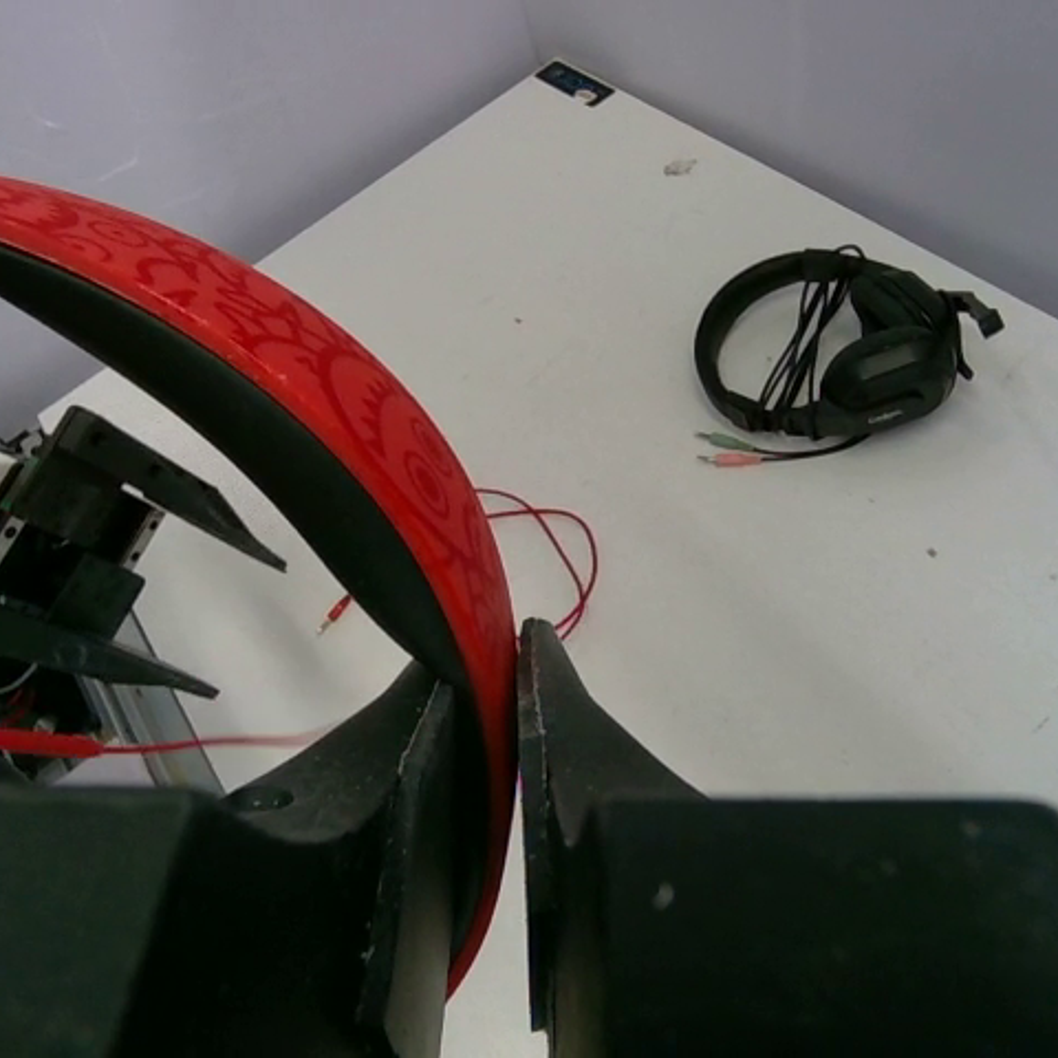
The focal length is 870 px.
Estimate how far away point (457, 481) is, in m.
0.115
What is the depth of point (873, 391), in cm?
58.7
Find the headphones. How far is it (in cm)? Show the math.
Position in the image: (891, 375)
Endpoints: (695, 342), (959, 342)
Size in pixels = 959 − 695 = 264 px
Real size ≈ 19.2 cm
Distance from the camera = focal length × real size / size in pixels = 870 × 19.2 / 264 = 63.3 cm
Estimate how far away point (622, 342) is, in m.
0.744
